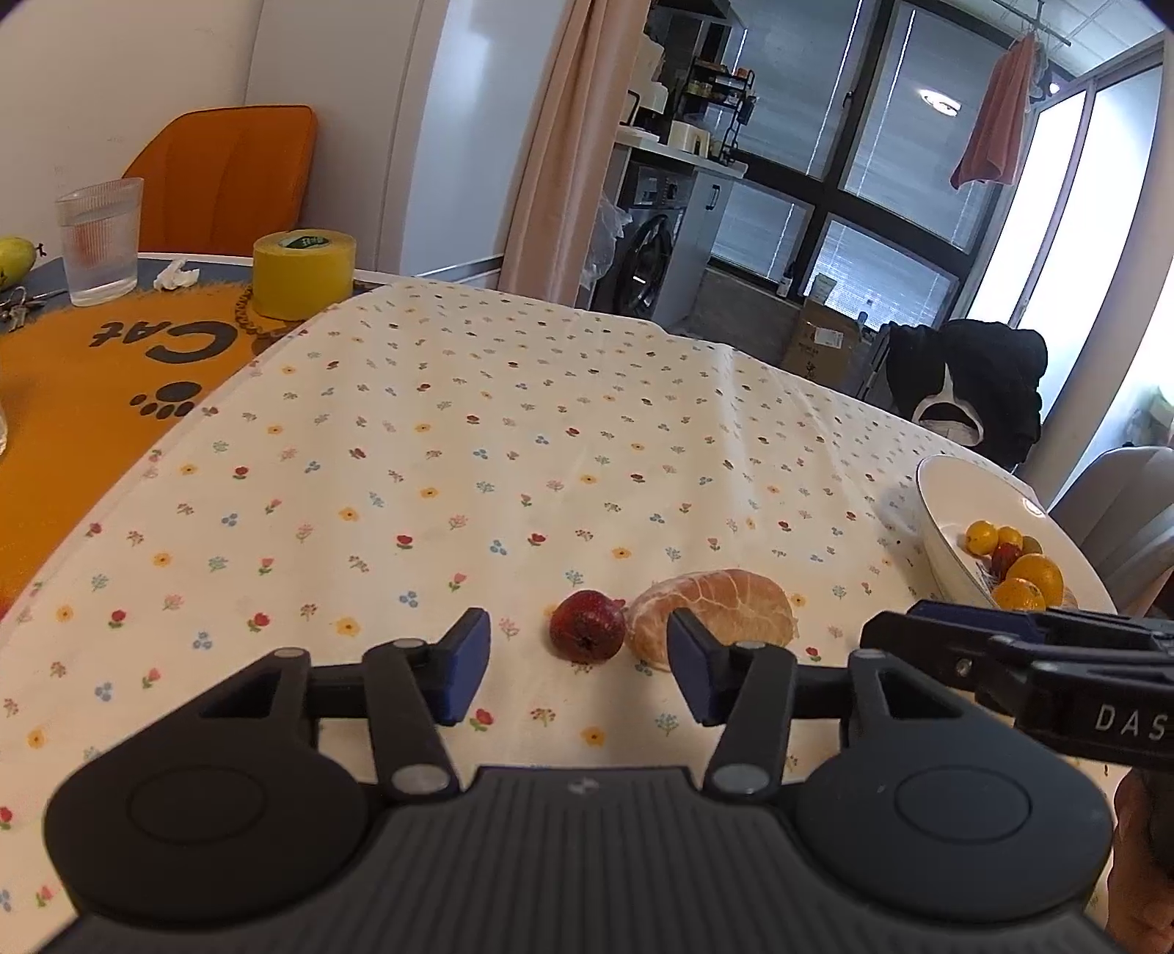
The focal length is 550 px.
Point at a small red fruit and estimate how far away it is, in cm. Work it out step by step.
Pixel: (587, 625)
Endpoints: (547, 627), (626, 627)
Size in the image = 626 − 547 = 79 px
Physical size ≈ 2.6 cm
Depth = focal length × physical size ÷ size in the image = 550 × 2.6 ÷ 79 = 18.1 cm
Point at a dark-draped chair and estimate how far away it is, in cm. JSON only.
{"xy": [967, 387], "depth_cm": 97.6}
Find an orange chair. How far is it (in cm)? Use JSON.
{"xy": [228, 177], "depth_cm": 69.7}
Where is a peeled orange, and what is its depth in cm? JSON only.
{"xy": [716, 608], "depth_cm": 19.3}
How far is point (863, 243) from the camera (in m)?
2.249
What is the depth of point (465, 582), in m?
0.195
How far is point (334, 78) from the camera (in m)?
0.666
